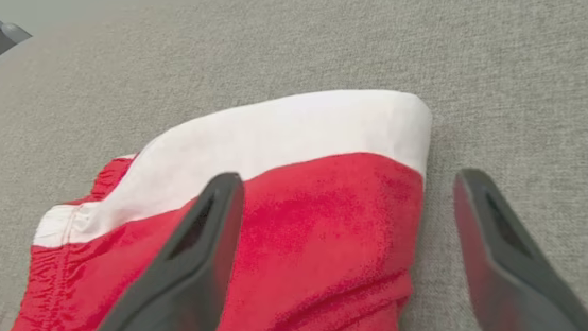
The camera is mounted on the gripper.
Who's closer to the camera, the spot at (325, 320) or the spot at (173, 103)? The spot at (325, 320)
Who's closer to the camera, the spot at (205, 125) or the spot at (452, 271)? The spot at (452, 271)
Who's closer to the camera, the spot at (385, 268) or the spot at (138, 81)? The spot at (385, 268)
